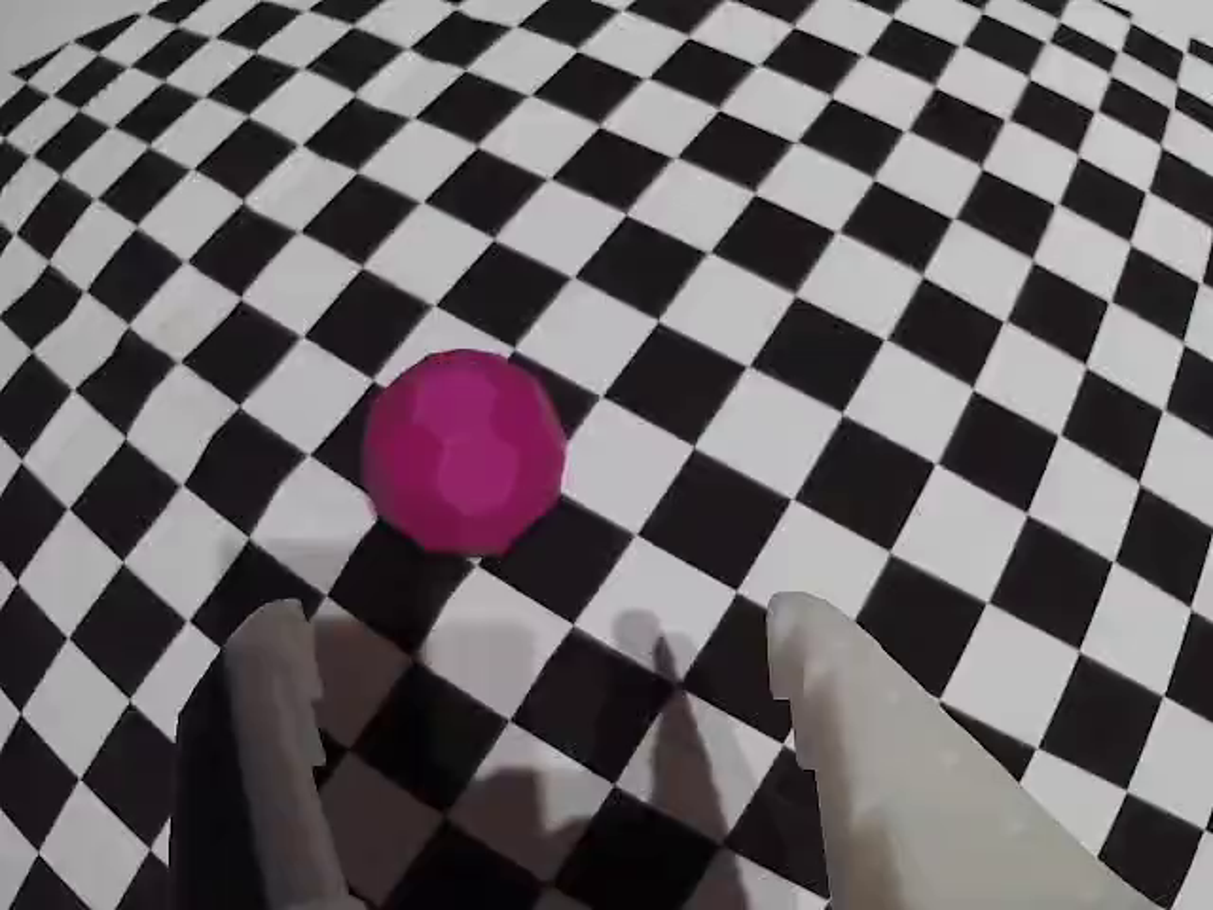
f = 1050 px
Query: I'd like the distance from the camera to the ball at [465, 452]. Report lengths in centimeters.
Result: That's 15.5 cm.
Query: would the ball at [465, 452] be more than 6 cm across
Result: No
